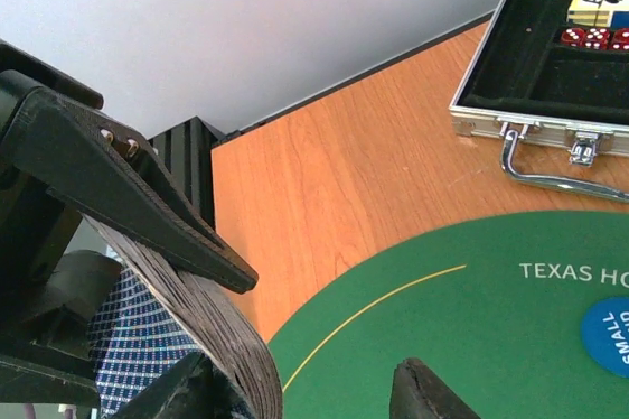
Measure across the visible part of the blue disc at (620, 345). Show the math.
Physical size ~ 4.8 cm
Opposite edges: (620, 297), (620, 375)
Size in the image = 375 - 297 = 78 px
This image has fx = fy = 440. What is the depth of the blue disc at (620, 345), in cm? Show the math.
Distance = focal length * physical size / size in the image = 440 * 4.8 / 78 = 27.1 cm
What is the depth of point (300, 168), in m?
0.443
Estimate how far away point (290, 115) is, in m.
0.489
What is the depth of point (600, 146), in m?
0.313
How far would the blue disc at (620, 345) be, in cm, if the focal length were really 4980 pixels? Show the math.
Distance = focal length * physical size / size in the image = 4980 * 4.8 / 78 = 306.5 cm
